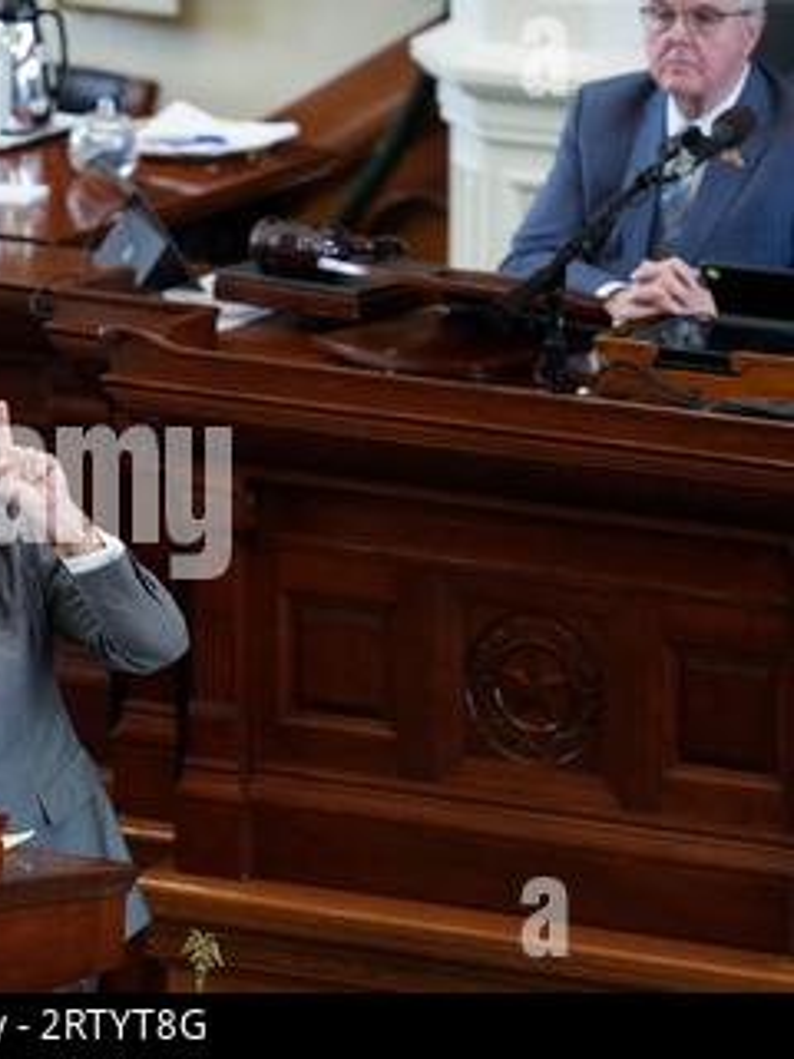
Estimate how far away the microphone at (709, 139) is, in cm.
1292.6
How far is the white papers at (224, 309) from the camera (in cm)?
1448.4
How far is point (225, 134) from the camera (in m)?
17.828
